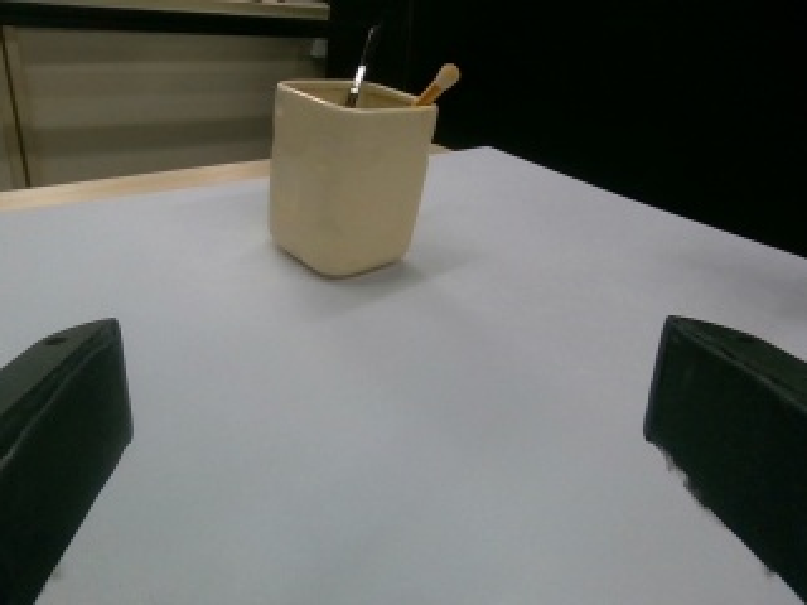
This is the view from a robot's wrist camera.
> Is the cream square cup under 4.3 cm wide? (Y/N)
N.
> Tell me the move, in the camera's own directions (left/right, up/down, forward/back), that brings the small wooden stick at (447, 76) to where the cream square cup at (351, 152) is.
Left by 5.9 cm, then down by 5.3 cm, then back by 2.2 cm.
